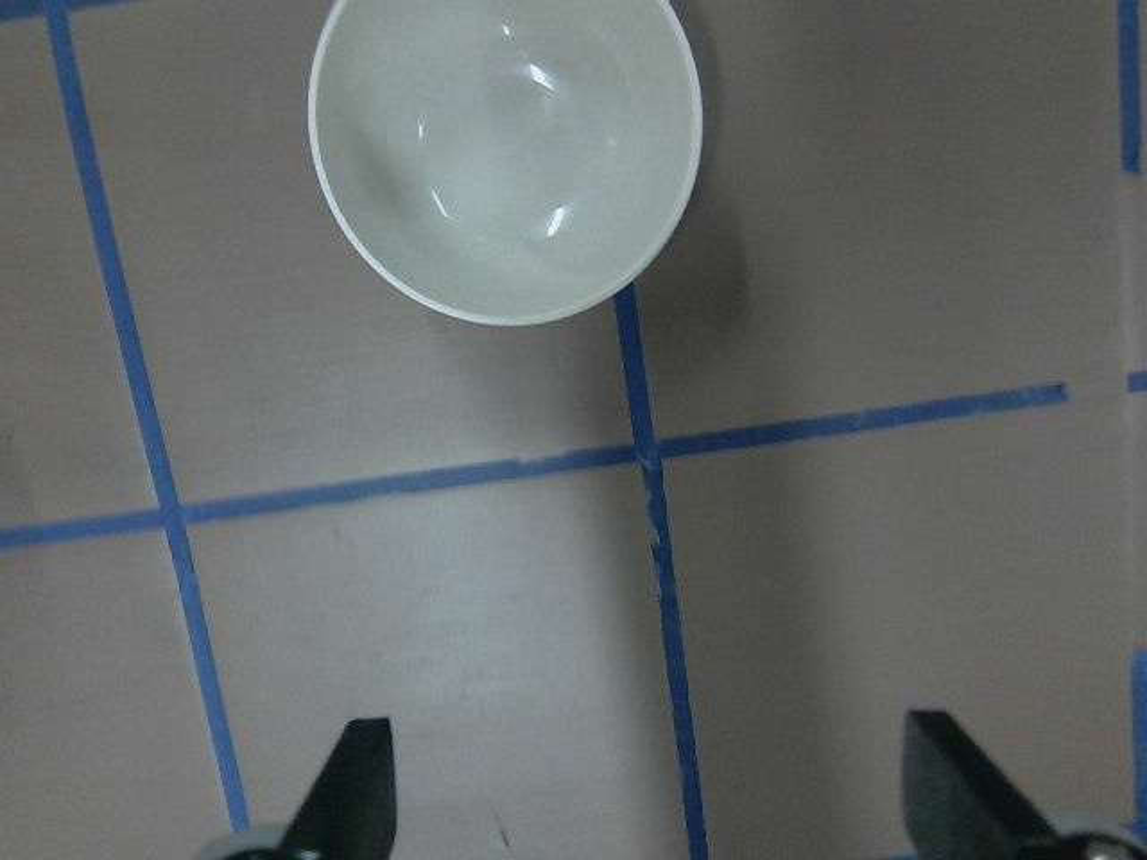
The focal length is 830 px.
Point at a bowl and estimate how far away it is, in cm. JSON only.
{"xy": [508, 144], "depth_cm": 38.5}
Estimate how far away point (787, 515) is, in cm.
41.7
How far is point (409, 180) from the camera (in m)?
0.376
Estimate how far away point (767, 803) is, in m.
0.444
